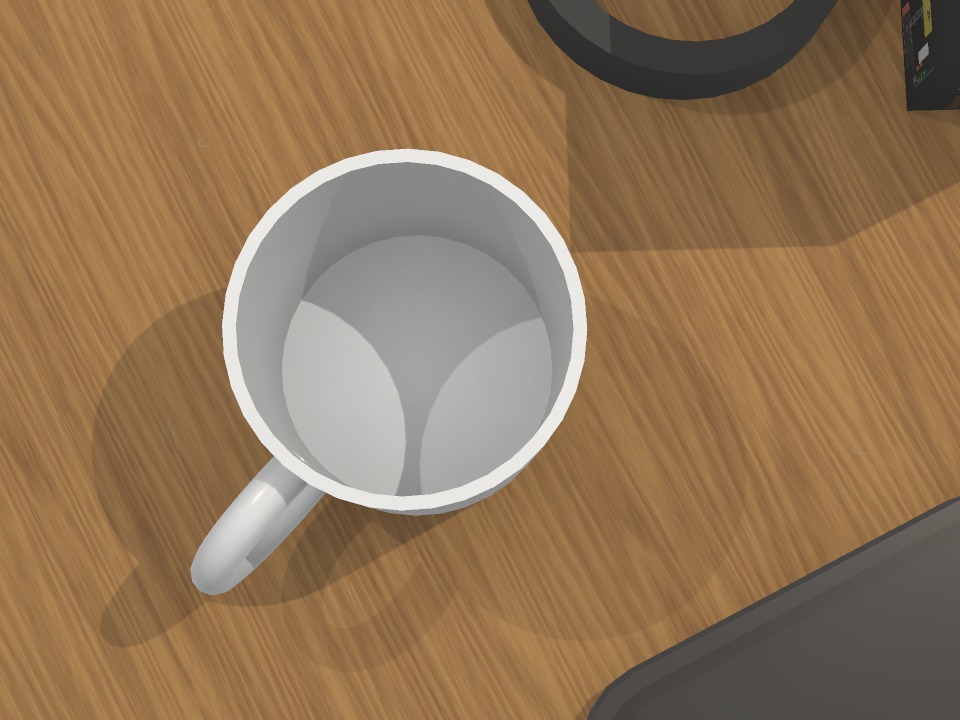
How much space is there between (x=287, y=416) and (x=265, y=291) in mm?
51

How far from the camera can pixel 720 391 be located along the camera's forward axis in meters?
0.416

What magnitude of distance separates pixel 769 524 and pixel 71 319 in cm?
19.9

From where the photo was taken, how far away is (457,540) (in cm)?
41.1

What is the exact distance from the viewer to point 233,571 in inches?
13.57

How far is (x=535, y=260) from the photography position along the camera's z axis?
14.43 inches

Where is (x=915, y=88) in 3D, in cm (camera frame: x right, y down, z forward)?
(11.9, -7.4, 41.6)

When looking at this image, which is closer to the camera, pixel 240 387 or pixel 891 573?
pixel 240 387

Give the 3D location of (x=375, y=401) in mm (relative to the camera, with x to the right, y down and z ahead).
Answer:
(-28, 11, 411)

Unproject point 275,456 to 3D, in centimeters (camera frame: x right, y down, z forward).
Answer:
(-4.4, 2.1, 32.7)

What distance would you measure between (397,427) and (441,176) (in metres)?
0.090

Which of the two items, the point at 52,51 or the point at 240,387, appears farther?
the point at 52,51

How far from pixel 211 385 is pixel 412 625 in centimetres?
8.5

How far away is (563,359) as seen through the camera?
1.181 feet

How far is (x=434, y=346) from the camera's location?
413mm

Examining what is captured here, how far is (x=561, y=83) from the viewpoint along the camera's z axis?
0.426 meters

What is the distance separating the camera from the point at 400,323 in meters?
0.413

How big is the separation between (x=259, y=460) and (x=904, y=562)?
176 millimetres

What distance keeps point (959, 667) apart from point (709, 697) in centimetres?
6.7

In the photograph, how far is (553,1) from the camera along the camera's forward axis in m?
0.403
